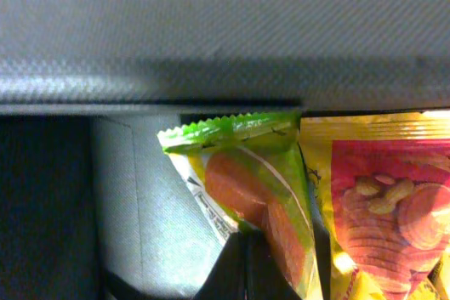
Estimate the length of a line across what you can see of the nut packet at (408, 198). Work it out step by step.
Physical size ≈ 5.5 cm
Opposite edges: (404, 114), (414, 290)
Size in pixels = √((414 - 404)² + (290 - 114)²) = 176 px
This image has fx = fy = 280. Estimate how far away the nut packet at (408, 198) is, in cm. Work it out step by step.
Distance from the camera = focal length · physical size / size in pixels = 280 · 5.5 / 176 = 8.8 cm
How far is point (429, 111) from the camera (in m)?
0.090
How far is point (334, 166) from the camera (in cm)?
9.7
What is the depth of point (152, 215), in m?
0.127
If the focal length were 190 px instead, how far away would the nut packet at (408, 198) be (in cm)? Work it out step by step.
Distance from the camera = focal length · physical size / size in pixels = 190 · 5.5 / 176 = 5.9 cm
